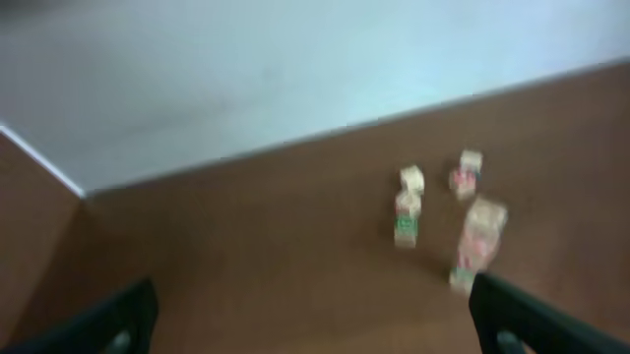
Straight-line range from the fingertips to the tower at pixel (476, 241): 301 mm.
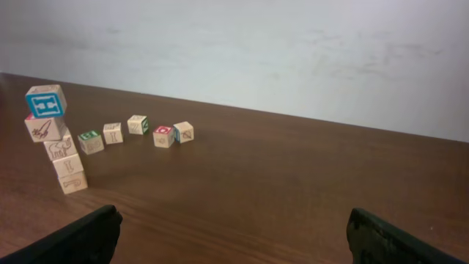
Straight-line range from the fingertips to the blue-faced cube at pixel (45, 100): 295 mm.
